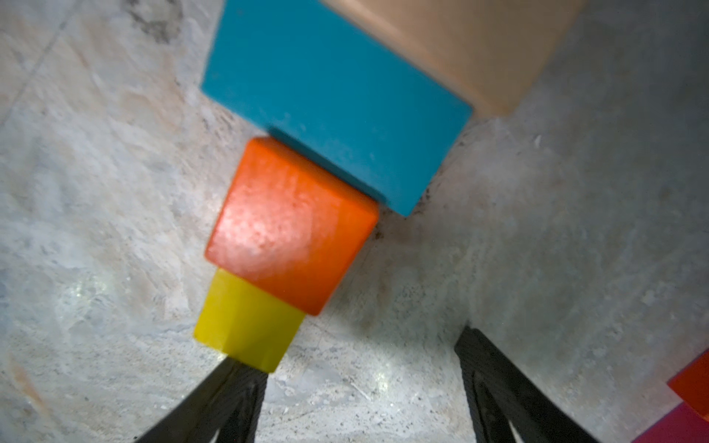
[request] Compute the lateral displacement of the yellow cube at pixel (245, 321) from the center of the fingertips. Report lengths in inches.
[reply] left by 1.3
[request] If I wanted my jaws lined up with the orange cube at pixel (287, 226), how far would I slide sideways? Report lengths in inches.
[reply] left by 0.7
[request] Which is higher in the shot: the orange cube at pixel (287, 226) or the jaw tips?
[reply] the orange cube at pixel (287, 226)
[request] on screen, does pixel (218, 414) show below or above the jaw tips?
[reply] below
